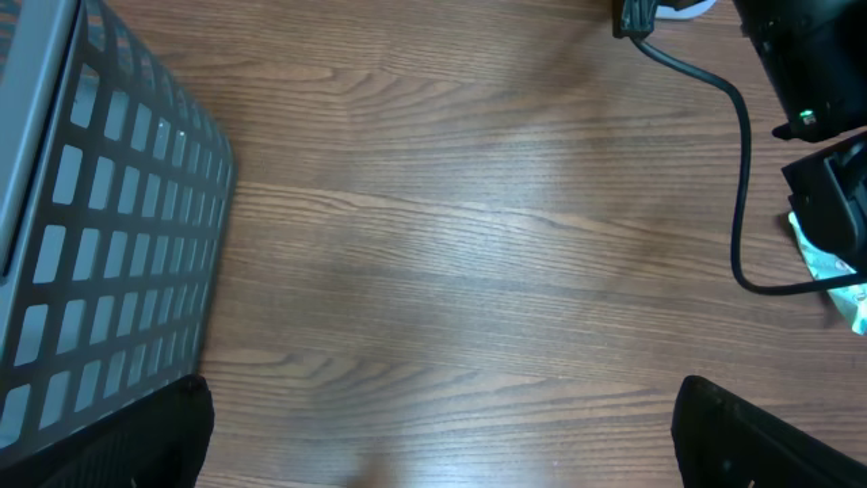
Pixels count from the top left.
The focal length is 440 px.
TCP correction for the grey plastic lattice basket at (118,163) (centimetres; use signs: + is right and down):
(-17, -1)
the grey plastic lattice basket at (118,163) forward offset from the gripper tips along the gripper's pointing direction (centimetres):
15
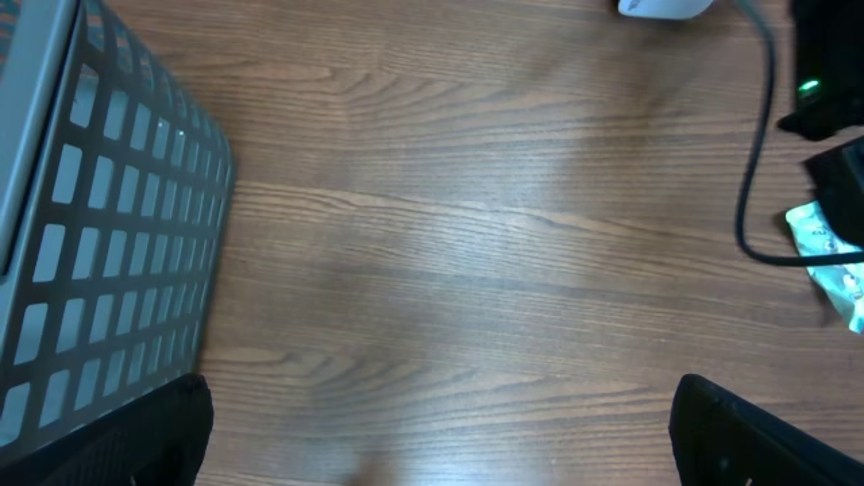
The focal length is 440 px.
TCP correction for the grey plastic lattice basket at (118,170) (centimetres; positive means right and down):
(-17, -1)
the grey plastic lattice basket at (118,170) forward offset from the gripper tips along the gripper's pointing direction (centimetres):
15
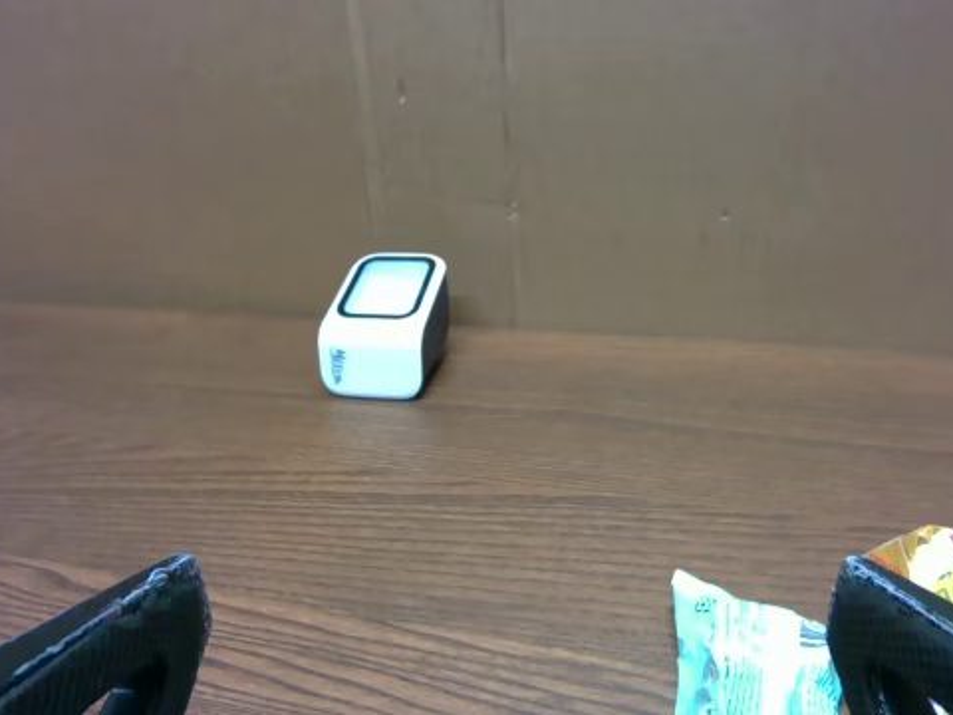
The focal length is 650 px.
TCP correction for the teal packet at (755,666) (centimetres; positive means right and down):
(10, 15)
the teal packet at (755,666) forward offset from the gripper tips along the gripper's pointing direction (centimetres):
11
